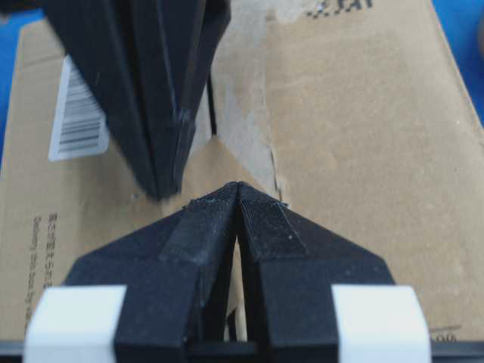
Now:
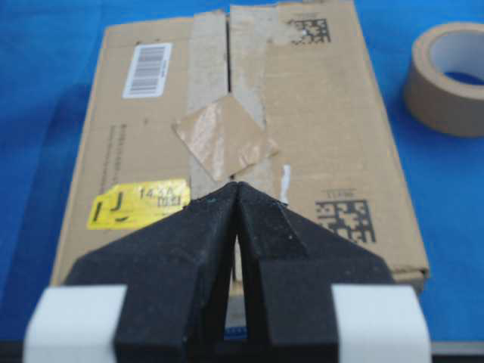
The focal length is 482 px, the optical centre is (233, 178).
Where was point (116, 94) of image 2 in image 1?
[39, 154]
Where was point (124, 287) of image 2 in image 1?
on the gripper
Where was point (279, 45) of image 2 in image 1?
[287, 24]
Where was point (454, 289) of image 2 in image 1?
out of view
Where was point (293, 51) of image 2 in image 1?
[310, 31]
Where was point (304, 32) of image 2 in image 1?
out of view
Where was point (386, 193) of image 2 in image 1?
out of view
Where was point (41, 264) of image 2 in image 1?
out of view
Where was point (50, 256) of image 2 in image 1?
out of view
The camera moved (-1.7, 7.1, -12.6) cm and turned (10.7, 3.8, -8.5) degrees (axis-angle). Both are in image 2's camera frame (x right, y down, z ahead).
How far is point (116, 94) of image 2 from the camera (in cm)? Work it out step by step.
Same point in image 1: (39, 154)
Lens distortion: small
With the camera's turn undone = (39, 154) rotated by (-10.7, -3.8, 8.5) degrees = (-1, 213)
Shift in y = 213 - 94 = 119 px
Pixels from centre = 213 - 178 = 35 px
Depth = (focal length × move down - pixels from centre × move ahead) / shift = (482 × 7.1 - 35 × (-12.6)) / 119 = (3422.2 - (-441)) / 119 = 3863.2 / 119 = 32.5 cm
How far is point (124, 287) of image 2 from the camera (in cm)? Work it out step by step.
Same point in image 1: it moves with the camera, so can't triangulate
Estimated depth ≈ 6.7 cm
